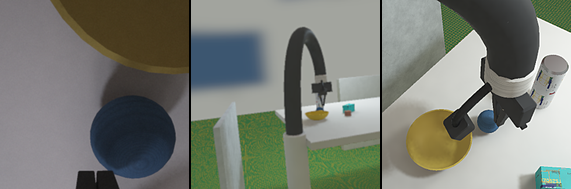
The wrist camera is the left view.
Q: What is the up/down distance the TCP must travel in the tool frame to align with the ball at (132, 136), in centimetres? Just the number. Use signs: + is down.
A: -2
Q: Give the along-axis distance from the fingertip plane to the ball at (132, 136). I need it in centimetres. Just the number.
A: 1
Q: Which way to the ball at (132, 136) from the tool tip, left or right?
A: right
